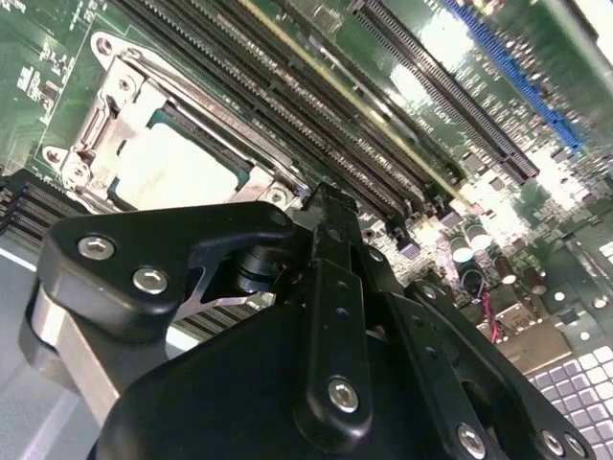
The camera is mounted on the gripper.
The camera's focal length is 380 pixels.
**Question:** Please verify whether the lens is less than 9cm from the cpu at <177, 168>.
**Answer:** No.

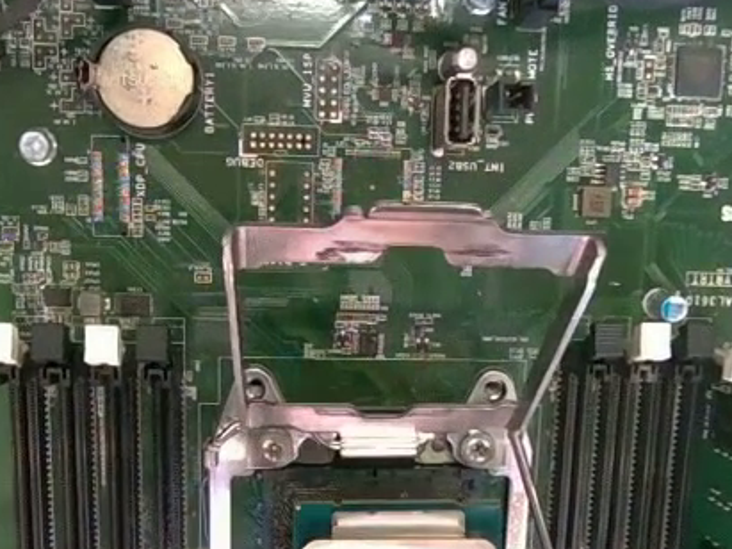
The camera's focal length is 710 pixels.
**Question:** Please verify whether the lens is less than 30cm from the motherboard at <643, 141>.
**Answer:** Yes.

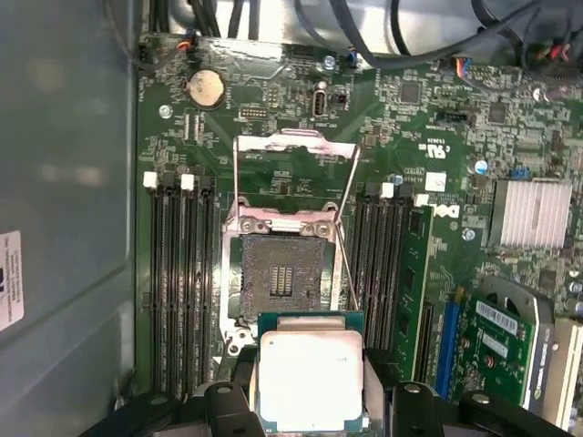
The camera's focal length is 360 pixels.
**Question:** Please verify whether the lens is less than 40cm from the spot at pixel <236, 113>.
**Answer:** Yes.

